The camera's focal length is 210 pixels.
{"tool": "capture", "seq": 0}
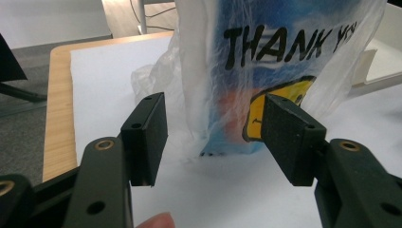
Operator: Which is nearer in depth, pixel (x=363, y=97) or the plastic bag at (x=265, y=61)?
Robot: the plastic bag at (x=265, y=61)
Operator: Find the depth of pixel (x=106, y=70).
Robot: roughly 366 millimeters
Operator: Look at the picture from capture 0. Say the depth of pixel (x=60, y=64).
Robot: roughly 398 millimeters
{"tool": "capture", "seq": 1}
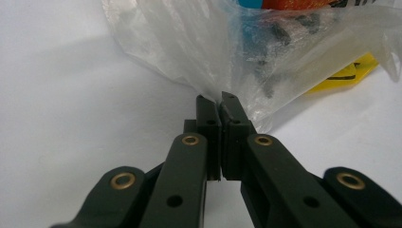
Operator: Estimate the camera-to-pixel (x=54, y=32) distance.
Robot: roughly 145 millimeters
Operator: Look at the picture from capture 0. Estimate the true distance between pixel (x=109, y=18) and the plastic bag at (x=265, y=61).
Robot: roughly 2149 millimeters
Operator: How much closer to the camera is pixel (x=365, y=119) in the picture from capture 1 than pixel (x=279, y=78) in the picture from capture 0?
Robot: 45 millimeters
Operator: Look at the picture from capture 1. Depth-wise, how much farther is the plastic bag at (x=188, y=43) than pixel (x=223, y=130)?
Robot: roughly 37 millimeters
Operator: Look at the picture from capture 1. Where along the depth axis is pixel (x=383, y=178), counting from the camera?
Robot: roughly 126 millimeters
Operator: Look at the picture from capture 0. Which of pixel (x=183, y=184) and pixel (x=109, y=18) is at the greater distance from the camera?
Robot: pixel (x=109, y=18)
